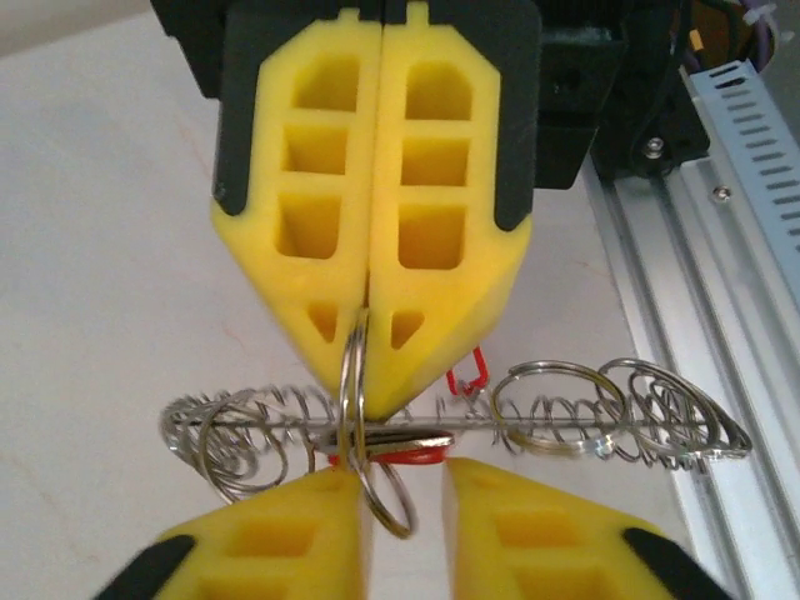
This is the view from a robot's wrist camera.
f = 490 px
(1) Is it untrue that the slotted rail at pixel (765, 165) is not right of the red-headed key at pixel (394, 448)?
Solution: yes
(2) If the photo were rotated 180 degrees, which side would the slotted rail at pixel (765, 165) end up on, right or left?
Solution: left
(3) If the slotted rail at pixel (765, 165) is ranked as less distant from the camera than the red-headed key at pixel (394, 448), is that ranking correct or wrong?
Solution: wrong
(4) Suppose someone stood far beyond both objects, looking straight back toward the camera. Which would be farther from them, the slotted rail at pixel (765, 165) or the red-headed key at pixel (394, 448)?
Solution: the red-headed key
